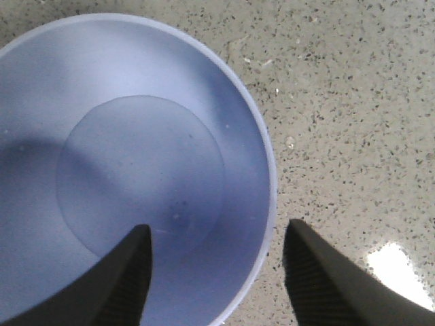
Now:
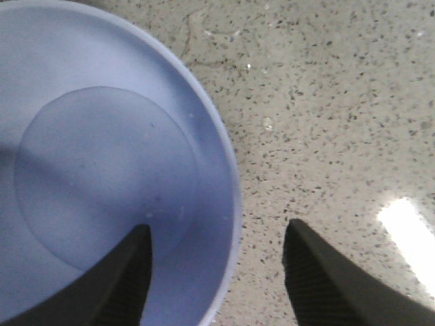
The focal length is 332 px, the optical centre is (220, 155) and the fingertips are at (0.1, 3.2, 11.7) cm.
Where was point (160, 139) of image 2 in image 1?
[194, 148]
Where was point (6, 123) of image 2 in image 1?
[57, 119]
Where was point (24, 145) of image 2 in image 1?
[70, 139]
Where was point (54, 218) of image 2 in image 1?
[88, 210]
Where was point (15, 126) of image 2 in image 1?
[65, 122]
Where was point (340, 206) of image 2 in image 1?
[349, 222]
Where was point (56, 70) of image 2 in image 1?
[110, 76]
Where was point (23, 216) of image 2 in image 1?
[60, 206]
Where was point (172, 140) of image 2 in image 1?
[206, 149]
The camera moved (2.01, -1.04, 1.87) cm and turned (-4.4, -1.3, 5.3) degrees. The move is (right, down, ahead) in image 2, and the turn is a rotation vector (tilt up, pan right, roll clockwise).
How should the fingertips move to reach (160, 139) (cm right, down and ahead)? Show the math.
In image 1: (194, 148)
Lens distortion: small
Without the rotation = (194, 148) rotated by (4.4, 1.3, -5.3) degrees = (200, 125)
Shift in x = 200 − 160 = 40 px
Pixels from centre = 200 − 220 = -20 px
Depth = (focal length × move right − pixels from centre × move ahead) / shift = (332 × 2.01 − (-20) × 1.87) / 40 = (667.32 − (-37.4)) / 40 = 704.72 / 40 = 17.6 cm
Right of the camera = (x − centre x) × depth / focal length = (160 − 220) × 17.6 / 332 = -3.2 cm
Down from the camera = (y − centre y) × depth / focal length = (139 − 155) × 17.6 / 332 = -0.8 cm
From the fingertips = (right, down, depth) − fingertips = (-3.2, -0.8, 17.6) − (0.1, 3.2, 11.7) = (-3.3, -4.0, 5.9) cm
Between the fingers? no
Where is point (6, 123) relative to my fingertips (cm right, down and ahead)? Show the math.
In image 1: (57, 119)
Lens distortion: small
Without the rotation = (57, 119) rotated by (4.4, 1.3, -5.3) degrees = (61, 108)
Shift in x = 61 − 6 = 55 px
Pixels from centre = 61 − 220 = -159 px
Depth = (focal length × move right − pixels from centre × move ahead) / shift = (332 × 2.01 − (-159) × 1.87) / 55 = (667.32 − (-297.33)) / 55 = 964.65 / 55 = 17.5 cm
Right of the camera ≈ -11.1 cm
Down from the camera ≈ -1.7 cm
From the fingertips = (right, down, depth) − fingertips = (-11.1, -1.7, 17.5) − (0.1, 3.2, 11.7) = (-11.2, -4.9, 5.8) cm
Between the fingers? no
